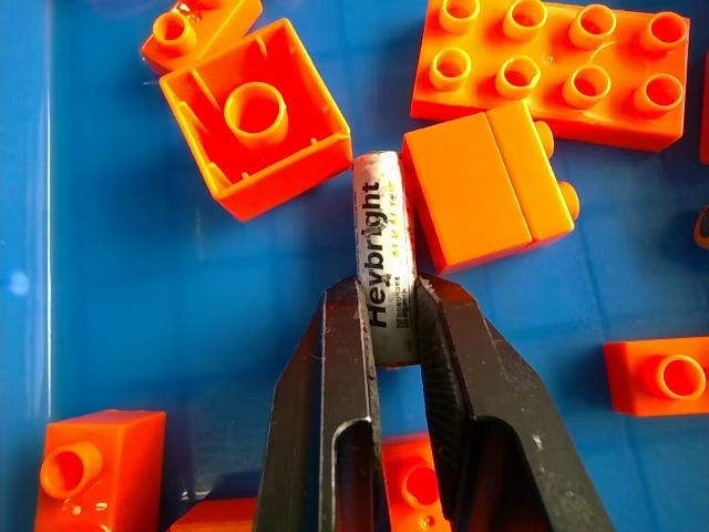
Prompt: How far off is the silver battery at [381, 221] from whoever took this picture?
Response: ~0.095 m.

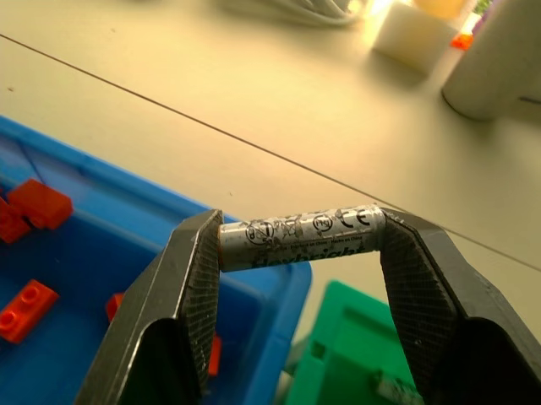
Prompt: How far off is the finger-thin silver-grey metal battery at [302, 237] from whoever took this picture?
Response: ~0.092 m.

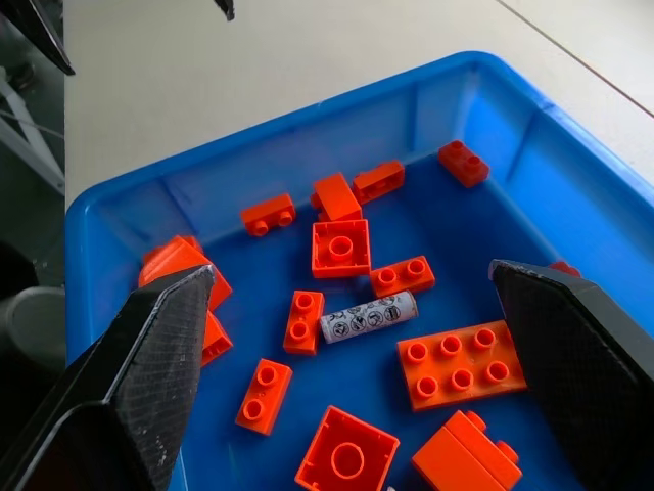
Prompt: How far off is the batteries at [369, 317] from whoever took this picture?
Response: ~0.190 m.

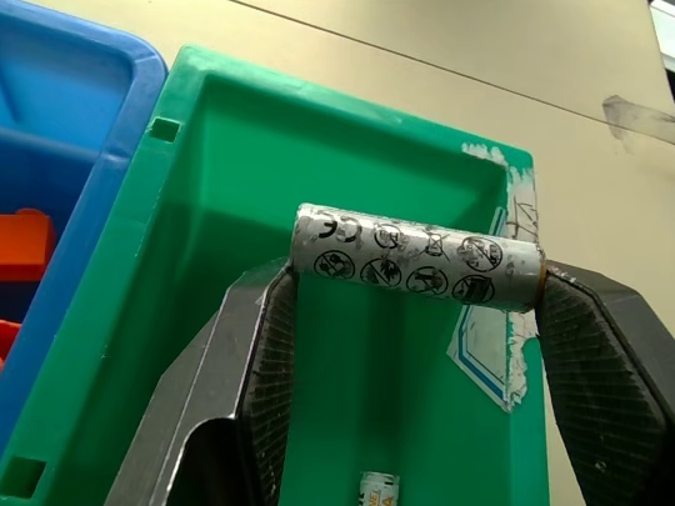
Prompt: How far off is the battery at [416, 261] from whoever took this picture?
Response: ~0.095 m.

